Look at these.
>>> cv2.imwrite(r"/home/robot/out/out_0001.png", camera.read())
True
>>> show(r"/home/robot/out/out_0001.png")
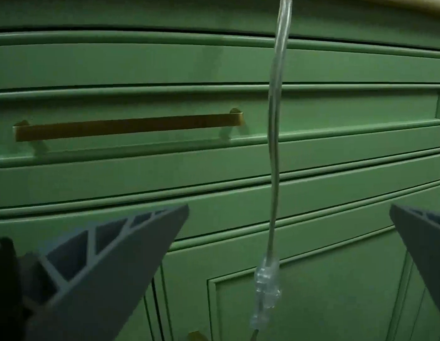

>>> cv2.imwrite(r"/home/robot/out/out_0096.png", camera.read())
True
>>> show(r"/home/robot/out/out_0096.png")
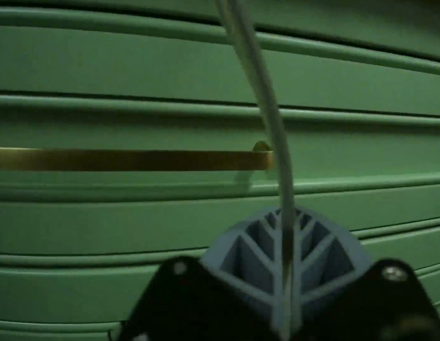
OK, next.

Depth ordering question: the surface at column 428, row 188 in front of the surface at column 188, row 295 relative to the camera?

no

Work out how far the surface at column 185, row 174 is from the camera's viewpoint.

17.4 centimetres

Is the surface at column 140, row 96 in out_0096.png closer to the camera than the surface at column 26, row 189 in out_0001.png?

yes

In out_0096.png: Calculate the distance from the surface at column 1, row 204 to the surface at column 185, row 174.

9.7 centimetres

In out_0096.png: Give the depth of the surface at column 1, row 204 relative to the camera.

16.1 centimetres

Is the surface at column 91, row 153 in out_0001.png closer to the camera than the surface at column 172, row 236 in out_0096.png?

no

